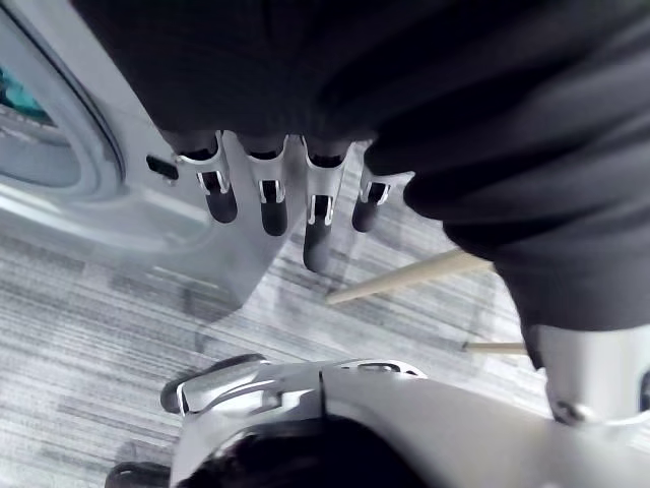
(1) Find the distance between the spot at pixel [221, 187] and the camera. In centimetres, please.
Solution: ~13.1 centimetres
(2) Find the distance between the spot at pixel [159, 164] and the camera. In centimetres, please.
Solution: ~20.8 centimetres
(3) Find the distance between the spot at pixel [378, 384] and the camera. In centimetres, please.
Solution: ~9.8 centimetres
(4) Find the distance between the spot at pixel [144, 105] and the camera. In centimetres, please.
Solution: ~7.2 centimetres
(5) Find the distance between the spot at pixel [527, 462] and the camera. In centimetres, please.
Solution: ~7.7 centimetres
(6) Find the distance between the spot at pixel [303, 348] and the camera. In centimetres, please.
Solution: ~62.2 centimetres
